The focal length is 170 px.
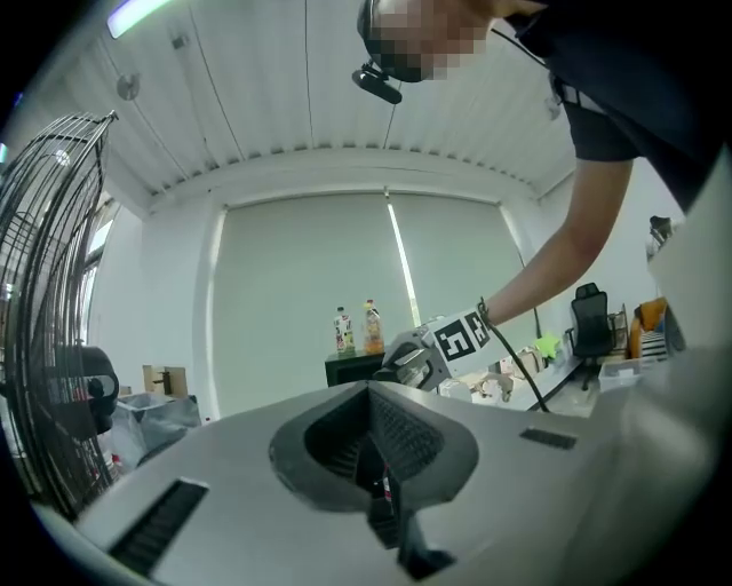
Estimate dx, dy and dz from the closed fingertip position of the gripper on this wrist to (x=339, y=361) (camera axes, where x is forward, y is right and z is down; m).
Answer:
(0.465, -0.089, 0.172)

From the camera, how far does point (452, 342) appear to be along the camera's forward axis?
23.5 cm

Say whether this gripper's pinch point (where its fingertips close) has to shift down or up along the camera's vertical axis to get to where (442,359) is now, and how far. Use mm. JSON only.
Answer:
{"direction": "down", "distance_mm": 60}

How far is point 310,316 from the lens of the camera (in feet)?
4.377

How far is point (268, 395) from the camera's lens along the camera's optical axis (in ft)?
3.774

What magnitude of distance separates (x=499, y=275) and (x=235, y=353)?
2.716m

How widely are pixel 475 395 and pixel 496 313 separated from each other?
157.0cm

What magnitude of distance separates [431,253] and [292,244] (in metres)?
1.317

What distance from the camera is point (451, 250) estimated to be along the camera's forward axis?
1637 mm

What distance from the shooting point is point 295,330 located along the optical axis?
51.02 inches

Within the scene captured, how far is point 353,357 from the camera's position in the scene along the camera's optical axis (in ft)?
1.954

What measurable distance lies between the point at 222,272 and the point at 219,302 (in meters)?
0.279

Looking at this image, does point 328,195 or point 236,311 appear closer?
point 236,311

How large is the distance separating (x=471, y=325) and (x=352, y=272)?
4.205ft

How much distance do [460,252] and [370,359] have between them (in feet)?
5.273

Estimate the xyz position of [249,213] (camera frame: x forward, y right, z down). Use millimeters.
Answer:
(1497, -1157, -853)

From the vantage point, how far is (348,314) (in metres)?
1.372

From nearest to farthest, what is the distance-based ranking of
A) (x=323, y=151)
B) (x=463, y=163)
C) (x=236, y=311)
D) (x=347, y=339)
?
(x=347, y=339), (x=236, y=311), (x=323, y=151), (x=463, y=163)

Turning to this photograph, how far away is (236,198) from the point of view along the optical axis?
1.424 metres

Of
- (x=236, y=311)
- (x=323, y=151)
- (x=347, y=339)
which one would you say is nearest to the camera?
(x=347, y=339)

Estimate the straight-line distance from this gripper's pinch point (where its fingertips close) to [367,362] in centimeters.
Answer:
50.9

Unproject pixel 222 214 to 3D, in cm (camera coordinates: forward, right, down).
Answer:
(142.4, -147.0, -86.0)

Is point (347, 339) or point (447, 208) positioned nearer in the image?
point (347, 339)

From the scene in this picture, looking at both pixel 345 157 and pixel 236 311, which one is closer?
pixel 236 311

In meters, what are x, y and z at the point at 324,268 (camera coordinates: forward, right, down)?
(1.440, -0.325, -0.237)

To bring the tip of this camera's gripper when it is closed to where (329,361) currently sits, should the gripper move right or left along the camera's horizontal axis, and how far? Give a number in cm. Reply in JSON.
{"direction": "left", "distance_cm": 12.2}

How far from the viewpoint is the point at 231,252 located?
1382 mm
